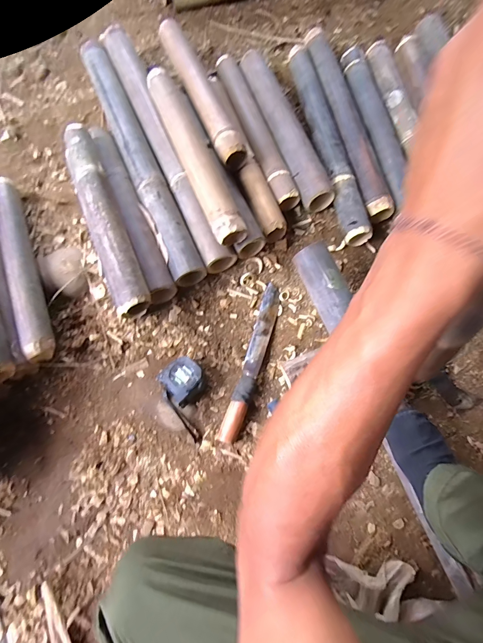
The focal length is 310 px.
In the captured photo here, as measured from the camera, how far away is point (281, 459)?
0.607 ft

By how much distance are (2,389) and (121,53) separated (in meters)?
0.859

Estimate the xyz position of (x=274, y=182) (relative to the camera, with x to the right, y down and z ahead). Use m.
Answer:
(0.076, -0.319, 0.699)

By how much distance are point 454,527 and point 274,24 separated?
1275mm

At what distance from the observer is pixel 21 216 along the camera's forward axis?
2.366 feet

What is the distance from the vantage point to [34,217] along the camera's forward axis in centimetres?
76.4

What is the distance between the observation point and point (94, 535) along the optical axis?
1.883 feet

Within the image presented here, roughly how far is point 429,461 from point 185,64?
98.3 centimetres

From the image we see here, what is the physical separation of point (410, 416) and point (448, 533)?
161 millimetres

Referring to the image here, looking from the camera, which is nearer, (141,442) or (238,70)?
(141,442)

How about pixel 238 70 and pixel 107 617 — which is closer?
pixel 107 617

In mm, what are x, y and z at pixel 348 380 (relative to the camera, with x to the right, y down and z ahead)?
(56, 31, 159)

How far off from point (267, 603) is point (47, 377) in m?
0.633

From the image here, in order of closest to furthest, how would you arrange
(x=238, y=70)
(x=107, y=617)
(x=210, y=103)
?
1. (x=107, y=617)
2. (x=210, y=103)
3. (x=238, y=70)

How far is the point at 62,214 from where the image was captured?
76.4 cm

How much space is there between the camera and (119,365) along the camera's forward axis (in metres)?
0.664

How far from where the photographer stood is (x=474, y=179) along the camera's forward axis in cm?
11.7

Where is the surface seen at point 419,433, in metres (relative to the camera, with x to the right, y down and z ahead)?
(0.291, 0.184, 0.499)

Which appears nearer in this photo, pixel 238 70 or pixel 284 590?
pixel 284 590

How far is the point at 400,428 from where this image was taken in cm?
50.2

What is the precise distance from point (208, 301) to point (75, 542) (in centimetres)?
53.1

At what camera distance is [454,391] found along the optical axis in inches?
24.52

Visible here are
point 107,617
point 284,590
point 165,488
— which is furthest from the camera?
point 165,488
